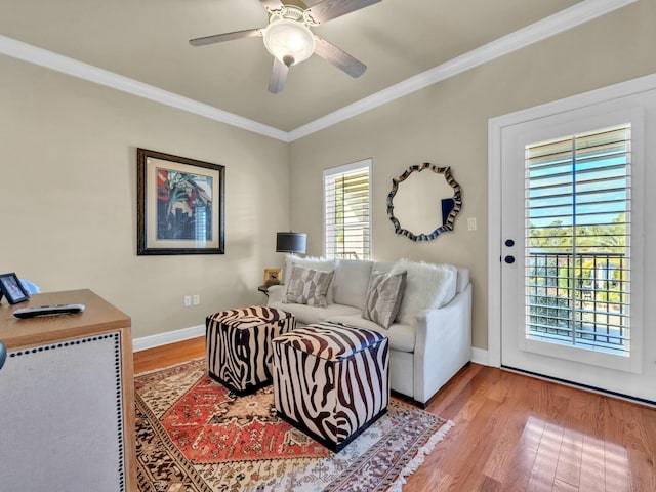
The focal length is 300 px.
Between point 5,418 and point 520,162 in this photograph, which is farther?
point 520,162

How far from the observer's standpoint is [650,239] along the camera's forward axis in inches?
73.4

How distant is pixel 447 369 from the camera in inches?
86.9

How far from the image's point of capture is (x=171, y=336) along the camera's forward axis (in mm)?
3223

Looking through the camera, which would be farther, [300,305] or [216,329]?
[300,305]

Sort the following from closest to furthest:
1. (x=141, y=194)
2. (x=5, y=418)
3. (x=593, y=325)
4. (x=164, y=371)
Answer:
1. (x=5, y=418)
2. (x=593, y=325)
3. (x=164, y=371)
4. (x=141, y=194)

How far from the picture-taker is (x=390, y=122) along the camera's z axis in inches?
125

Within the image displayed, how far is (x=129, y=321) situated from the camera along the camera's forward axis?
96cm

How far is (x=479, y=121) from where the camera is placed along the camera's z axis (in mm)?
2562

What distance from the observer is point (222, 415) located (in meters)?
1.85

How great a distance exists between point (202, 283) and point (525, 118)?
3.50 metres

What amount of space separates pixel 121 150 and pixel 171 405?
2.41 metres

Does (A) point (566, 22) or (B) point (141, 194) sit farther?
(B) point (141, 194)

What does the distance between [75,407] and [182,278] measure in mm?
2587

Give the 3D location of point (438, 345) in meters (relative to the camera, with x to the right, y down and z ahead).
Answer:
(0.76, 0.69, 2.05)

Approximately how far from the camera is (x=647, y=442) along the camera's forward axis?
1.58 metres

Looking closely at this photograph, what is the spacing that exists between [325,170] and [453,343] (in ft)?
8.36

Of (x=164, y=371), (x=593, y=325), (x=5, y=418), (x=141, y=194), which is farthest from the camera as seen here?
(x=141, y=194)

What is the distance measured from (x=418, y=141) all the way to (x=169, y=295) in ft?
10.0

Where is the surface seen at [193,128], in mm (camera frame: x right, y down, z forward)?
(-1531, -1333, 3396)

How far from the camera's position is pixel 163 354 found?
2.90 metres

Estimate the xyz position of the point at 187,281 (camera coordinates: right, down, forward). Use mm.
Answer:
(-1581, 397, 3354)

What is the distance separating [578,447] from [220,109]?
4.20 meters
